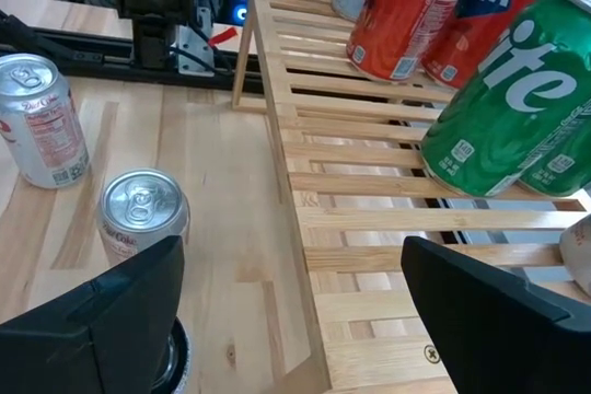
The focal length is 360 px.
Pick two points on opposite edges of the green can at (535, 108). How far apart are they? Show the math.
Real size ≈ 6.2 cm
Edge pixels: (486, 59), (565, 138)
Apparent size = √((565 − 486)² + (138 − 59)²) = 112 px
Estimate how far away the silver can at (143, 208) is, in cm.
23.9
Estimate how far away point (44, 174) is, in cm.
34.5
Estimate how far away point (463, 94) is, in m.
0.218
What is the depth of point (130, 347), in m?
0.073
